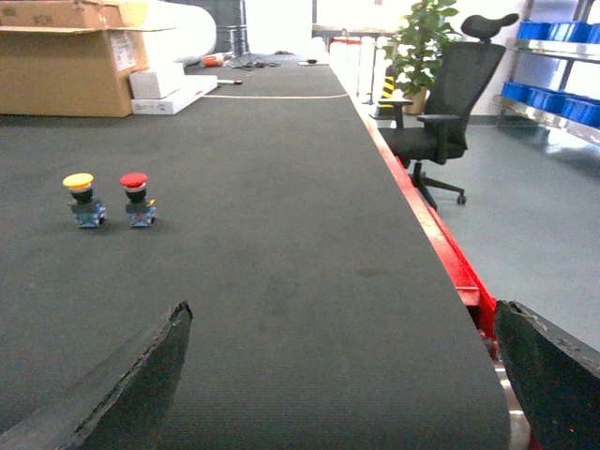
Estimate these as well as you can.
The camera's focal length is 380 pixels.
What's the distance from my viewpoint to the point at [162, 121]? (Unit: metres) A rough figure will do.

1.14m

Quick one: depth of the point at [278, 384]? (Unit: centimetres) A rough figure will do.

34cm

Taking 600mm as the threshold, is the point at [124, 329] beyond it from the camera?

no

